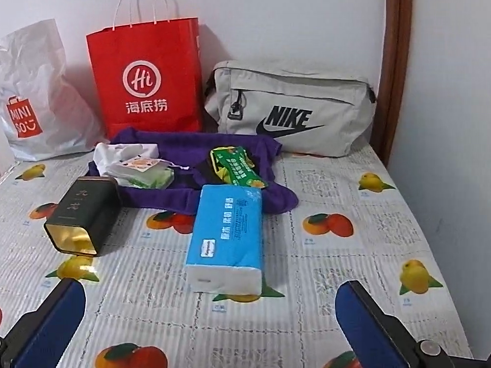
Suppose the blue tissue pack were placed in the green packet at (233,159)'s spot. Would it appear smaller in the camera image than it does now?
yes
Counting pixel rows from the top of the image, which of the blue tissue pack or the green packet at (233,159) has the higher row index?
the blue tissue pack
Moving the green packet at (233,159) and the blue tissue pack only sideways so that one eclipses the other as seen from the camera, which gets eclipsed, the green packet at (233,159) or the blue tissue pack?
the green packet
